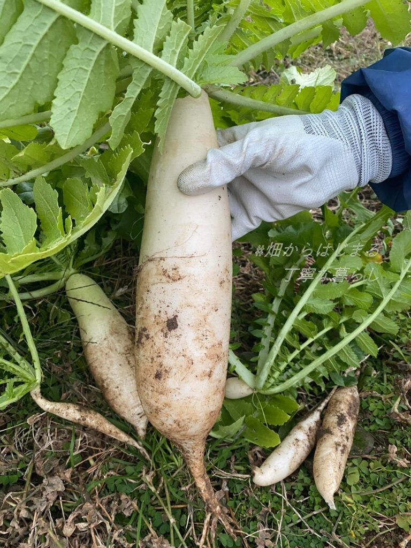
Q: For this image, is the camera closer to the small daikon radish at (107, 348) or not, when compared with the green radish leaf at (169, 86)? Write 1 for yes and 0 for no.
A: 0
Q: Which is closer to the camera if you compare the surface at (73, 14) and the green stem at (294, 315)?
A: It's the surface at (73, 14).
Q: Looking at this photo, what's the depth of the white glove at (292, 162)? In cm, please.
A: I'd say 59.3 cm.
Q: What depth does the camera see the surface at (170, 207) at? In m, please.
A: Roughly 0.585 m from the viewpoint.
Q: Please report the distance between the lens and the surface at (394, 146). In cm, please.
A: Approximately 62.6 cm.
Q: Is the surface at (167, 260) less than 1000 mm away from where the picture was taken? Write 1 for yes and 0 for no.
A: 1
